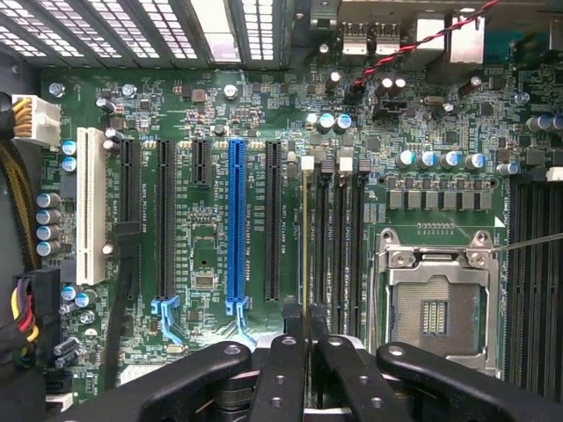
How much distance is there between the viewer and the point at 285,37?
16.6cm

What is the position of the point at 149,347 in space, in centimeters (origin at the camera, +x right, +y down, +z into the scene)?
(-7.8, 7.9, 20.4)

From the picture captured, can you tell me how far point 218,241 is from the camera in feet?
0.67

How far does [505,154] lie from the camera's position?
0.20 meters

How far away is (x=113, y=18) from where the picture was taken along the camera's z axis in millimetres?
148

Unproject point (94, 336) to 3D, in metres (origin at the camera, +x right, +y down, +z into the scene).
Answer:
(-0.111, 0.072, 0.205)

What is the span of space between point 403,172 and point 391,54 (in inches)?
2.63

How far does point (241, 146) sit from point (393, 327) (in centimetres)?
13.7

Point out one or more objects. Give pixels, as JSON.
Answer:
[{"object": "ram", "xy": [305, 238]}]

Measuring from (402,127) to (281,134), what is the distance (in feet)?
0.23

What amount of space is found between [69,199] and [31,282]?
0.05 m

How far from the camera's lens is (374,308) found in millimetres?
192

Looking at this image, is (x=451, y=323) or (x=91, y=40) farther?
(x=451, y=323)

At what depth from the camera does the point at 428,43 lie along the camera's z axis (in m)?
0.17

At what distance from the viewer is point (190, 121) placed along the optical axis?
0.20m

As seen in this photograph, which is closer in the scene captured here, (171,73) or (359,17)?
(359,17)

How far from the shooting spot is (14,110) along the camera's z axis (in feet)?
0.55

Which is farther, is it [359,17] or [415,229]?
[415,229]
